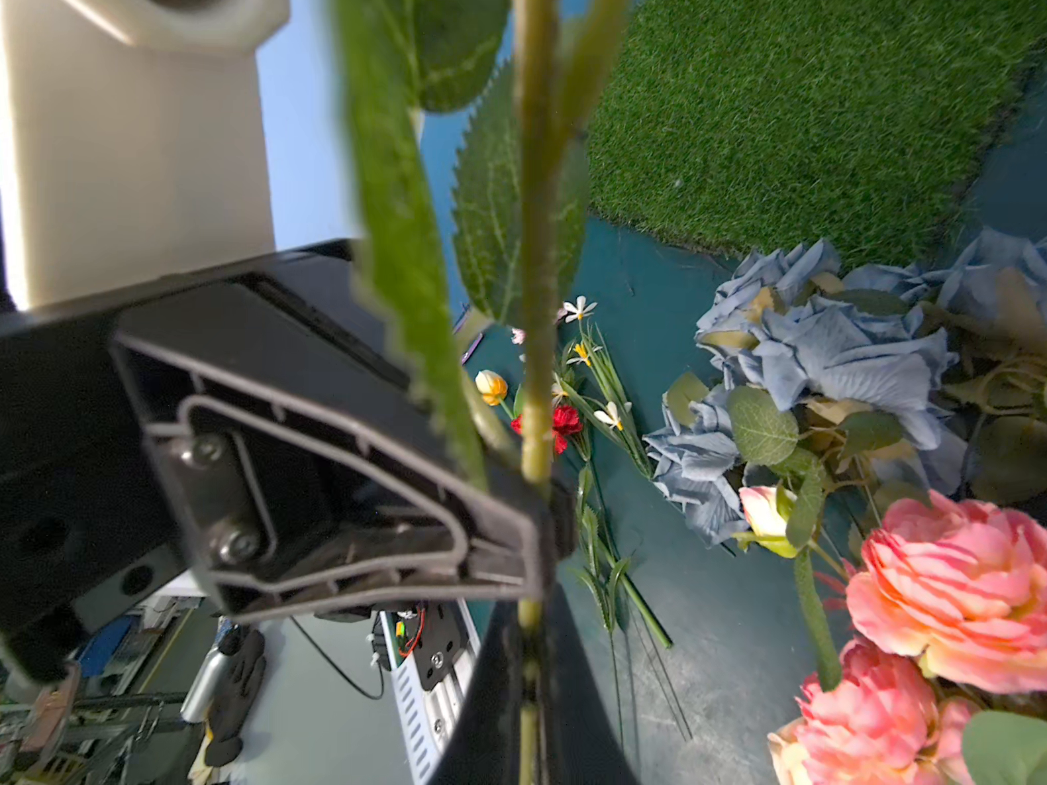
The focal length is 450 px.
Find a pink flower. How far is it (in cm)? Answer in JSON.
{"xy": [973, 593], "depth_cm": 15.7}
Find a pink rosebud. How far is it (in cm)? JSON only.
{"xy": [875, 731], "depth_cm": 17.3}
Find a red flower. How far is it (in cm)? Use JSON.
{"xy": [567, 424], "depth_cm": 43.7}
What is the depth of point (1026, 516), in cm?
16.4
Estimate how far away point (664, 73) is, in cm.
56.0
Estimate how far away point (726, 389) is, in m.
0.272
